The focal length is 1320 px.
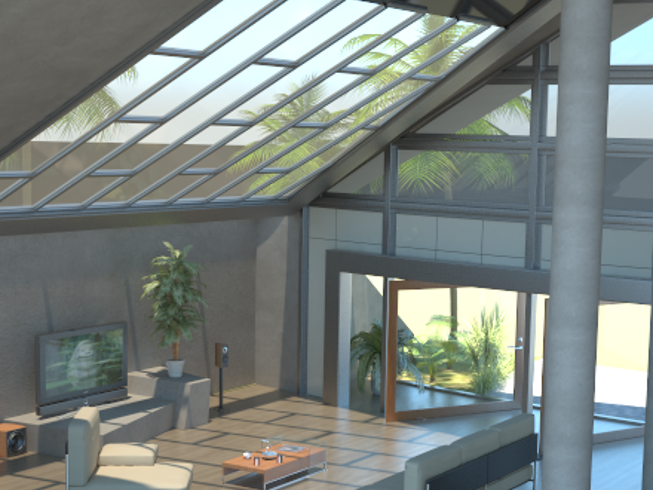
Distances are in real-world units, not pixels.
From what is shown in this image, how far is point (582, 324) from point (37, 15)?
15.9 feet

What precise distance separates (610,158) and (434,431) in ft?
14.3

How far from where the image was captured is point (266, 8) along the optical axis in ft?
39.6

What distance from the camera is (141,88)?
12.8m

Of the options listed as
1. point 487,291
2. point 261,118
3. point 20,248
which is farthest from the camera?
point 487,291

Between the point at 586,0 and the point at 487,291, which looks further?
the point at 487,291

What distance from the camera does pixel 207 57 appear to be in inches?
494

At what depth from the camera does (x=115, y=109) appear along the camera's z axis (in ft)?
42.7

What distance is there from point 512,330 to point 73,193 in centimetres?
705

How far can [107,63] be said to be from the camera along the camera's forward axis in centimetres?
1197

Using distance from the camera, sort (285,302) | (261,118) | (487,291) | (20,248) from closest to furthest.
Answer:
1. (261,118)
2. (20,248)
3. (487,291)
4. (285,302)

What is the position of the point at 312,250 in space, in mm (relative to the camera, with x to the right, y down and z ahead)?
(-204, 82, 19765)

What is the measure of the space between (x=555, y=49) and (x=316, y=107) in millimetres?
3344

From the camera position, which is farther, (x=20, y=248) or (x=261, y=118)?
(x=20, y=248)

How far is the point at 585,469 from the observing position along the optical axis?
9969mm

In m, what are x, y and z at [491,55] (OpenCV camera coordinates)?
(2.02, -2.29, 16.04)

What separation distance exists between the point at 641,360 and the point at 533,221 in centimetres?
242

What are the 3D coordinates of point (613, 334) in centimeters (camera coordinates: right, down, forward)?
(376, 117, 1700)

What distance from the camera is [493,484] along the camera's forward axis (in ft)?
44.7

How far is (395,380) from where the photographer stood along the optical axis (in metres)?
18.1

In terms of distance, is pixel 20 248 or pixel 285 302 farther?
pixel 285 302

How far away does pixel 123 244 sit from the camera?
18.1 metres

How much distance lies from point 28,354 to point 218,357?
116 inches
